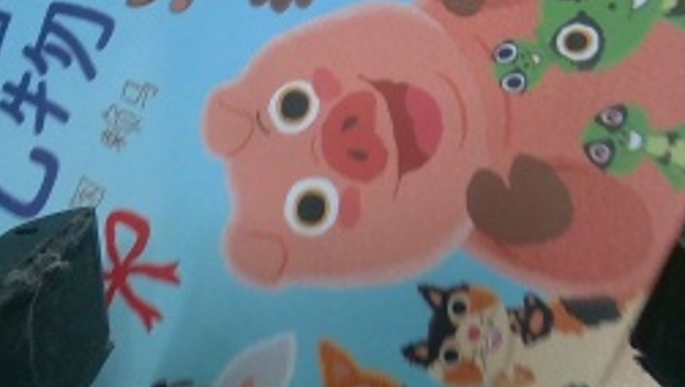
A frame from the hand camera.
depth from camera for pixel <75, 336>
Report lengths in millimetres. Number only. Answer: 80
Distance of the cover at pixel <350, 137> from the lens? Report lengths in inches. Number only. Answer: 3.7
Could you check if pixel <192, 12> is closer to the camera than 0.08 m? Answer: no
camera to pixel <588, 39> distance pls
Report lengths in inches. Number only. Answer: 3.4
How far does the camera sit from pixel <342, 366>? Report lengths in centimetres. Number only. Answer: 8.6
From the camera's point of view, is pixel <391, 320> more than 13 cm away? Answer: no
